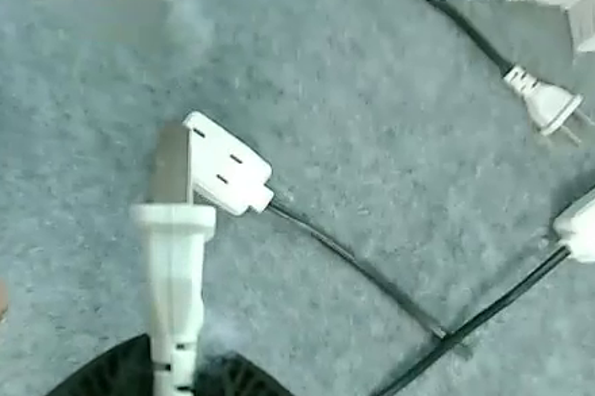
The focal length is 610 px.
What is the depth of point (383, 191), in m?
0.31
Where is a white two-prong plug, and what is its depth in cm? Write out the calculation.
Position in the image: (549, 103)
Edges: (537, 125), (556, 85)
Size in the image = sqrt((556 - 537)**2 + (125 - 85)**2) = 44 px
True size ~ 2.2 cm
Distance from the camera = focal length * true size / size in the image = 610 * 2.2 / 44 = 30.5 cm
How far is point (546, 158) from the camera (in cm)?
32.6
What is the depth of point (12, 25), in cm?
30.3
